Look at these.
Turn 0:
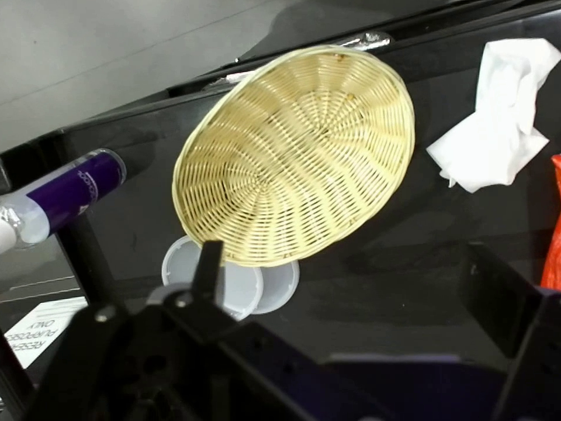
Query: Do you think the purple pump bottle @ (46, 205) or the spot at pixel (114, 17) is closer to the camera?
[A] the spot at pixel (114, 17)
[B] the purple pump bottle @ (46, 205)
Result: [B]
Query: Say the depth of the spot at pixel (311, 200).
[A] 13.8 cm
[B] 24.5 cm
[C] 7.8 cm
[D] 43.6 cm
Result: [D]
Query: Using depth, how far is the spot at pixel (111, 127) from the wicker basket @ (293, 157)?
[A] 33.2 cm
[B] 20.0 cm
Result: [B]
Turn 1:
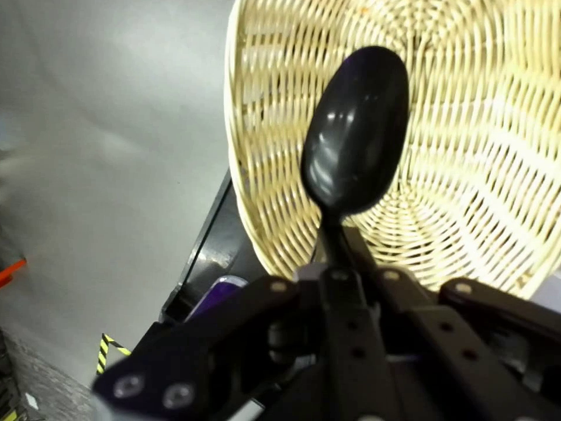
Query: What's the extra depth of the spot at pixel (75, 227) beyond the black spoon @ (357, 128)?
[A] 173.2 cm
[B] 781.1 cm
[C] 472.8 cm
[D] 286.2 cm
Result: [A]
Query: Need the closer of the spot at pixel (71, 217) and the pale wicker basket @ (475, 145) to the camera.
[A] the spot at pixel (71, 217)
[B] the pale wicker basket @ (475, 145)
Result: [B]
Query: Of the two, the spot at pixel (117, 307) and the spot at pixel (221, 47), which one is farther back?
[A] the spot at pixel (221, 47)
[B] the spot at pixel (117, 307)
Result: [B]
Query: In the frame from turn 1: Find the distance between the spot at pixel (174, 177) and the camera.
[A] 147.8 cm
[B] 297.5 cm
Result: [A]
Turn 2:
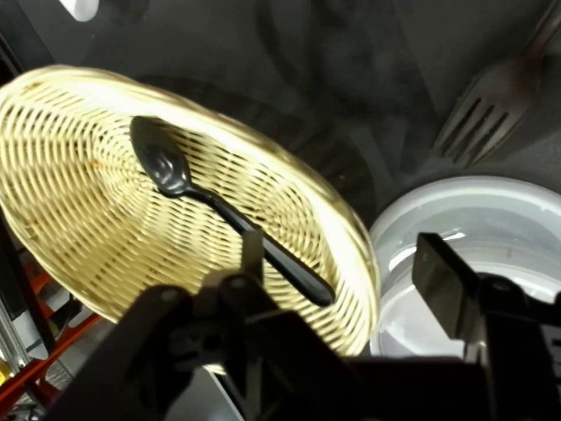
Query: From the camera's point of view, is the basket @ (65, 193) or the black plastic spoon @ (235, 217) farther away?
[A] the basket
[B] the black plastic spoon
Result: [A]
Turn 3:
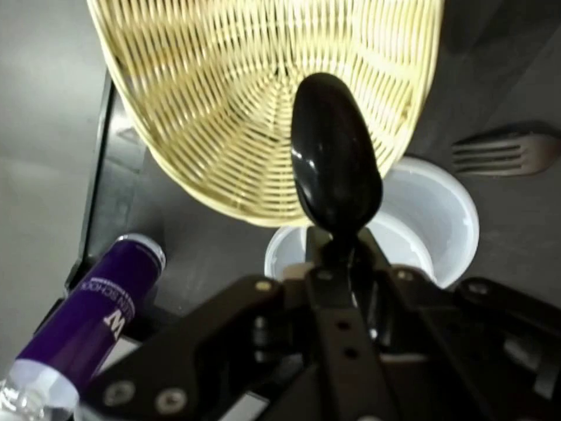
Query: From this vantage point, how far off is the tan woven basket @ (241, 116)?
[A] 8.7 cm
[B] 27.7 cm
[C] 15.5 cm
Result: [B]
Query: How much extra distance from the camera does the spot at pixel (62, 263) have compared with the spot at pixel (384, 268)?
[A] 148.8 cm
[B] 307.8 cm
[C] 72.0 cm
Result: [A]
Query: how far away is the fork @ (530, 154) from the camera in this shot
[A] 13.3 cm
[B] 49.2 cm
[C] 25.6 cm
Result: [C]
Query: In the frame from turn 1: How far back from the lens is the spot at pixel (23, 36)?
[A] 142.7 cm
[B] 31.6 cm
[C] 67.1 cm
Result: [A]
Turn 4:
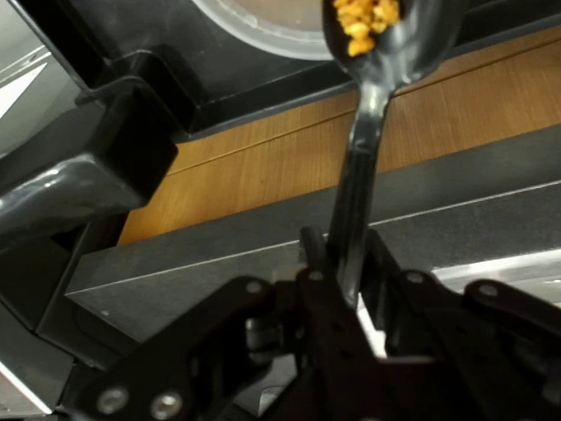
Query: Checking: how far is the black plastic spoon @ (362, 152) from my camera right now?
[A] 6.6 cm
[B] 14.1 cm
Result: [B]
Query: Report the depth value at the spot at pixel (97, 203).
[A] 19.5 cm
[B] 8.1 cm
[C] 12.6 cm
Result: [A]
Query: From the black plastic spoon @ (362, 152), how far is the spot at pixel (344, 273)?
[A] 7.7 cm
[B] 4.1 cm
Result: [B]
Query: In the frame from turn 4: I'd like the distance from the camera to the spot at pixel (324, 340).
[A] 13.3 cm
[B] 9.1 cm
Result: [B]
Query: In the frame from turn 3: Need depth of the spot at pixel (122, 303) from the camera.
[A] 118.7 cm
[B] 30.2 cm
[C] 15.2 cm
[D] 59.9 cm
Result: [B]
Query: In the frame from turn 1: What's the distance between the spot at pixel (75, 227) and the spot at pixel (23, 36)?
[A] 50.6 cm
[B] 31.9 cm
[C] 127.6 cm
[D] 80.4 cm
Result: [D]
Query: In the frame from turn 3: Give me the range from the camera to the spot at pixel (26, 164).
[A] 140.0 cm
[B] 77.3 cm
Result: [A]
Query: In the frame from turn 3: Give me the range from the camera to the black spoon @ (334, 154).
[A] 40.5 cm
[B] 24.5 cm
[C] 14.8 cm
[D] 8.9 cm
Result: [C]
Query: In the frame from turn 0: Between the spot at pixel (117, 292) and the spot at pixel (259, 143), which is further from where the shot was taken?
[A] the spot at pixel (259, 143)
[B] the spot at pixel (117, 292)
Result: [B]
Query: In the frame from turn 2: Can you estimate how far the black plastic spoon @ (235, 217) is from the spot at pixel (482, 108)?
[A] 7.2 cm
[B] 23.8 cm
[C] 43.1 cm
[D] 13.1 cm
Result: [D]
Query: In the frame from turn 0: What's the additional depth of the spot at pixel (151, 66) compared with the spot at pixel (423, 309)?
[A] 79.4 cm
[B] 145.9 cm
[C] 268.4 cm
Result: [A]
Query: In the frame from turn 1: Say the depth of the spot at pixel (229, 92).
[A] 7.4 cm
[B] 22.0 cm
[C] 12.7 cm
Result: [B]
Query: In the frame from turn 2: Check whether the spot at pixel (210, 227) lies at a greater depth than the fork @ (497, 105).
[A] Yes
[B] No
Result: [A]
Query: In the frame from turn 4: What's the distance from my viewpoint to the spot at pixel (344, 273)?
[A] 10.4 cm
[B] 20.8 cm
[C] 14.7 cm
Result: [C]
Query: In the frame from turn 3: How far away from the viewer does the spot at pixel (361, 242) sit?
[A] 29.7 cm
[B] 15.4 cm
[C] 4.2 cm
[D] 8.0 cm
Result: [B]
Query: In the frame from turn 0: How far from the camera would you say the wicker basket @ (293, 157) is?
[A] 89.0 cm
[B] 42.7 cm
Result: [B]
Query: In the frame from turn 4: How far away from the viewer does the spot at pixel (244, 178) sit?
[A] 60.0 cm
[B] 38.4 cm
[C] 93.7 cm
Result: [B]
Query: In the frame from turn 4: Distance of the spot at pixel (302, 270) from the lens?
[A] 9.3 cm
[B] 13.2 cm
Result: [B]
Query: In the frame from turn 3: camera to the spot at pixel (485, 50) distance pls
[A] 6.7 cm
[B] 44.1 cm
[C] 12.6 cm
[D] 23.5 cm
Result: [D]
